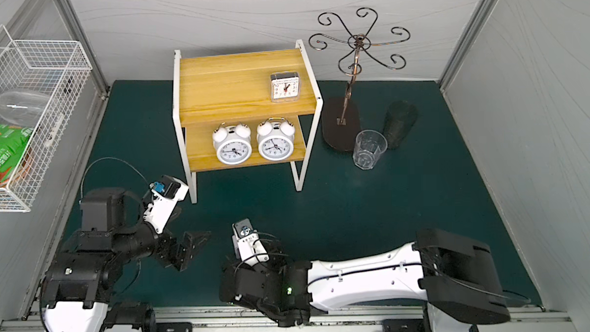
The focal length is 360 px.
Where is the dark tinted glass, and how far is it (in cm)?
(400, 116), 98.5 cm
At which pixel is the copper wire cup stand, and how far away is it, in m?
(341, 115), 1.092 m
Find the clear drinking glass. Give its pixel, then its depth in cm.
(368, 144), 103.7 cm
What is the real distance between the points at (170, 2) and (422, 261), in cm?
90.3
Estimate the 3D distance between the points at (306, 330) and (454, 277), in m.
0.421
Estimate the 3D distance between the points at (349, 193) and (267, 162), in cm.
30.3
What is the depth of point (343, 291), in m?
0.516
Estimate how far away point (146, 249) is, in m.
0.597
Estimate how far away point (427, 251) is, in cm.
45.6
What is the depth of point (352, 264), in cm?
51.9
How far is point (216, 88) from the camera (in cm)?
77.3
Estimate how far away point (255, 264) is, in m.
0.693
